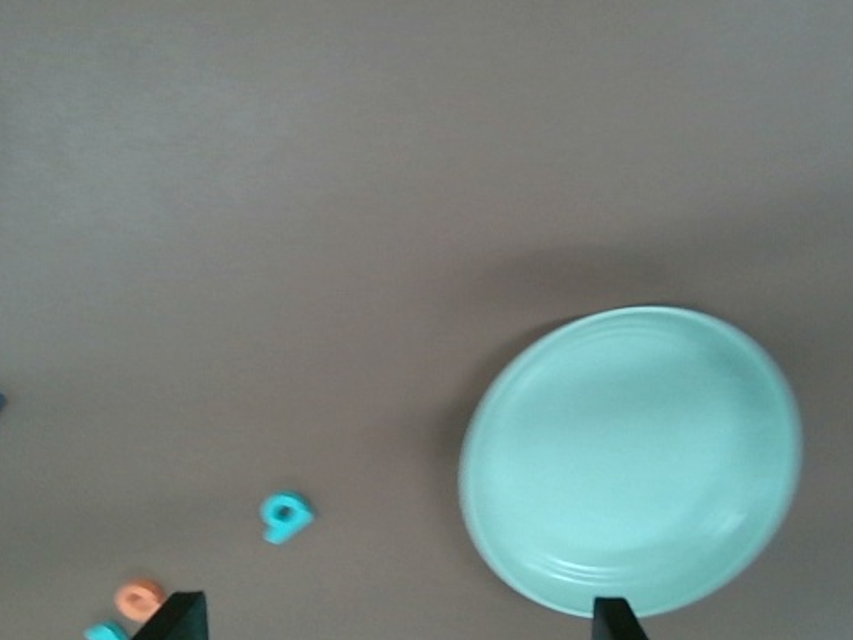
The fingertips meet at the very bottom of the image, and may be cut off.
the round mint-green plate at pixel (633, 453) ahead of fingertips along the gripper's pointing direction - 23.9 centimetres.
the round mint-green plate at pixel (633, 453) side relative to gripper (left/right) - Right.
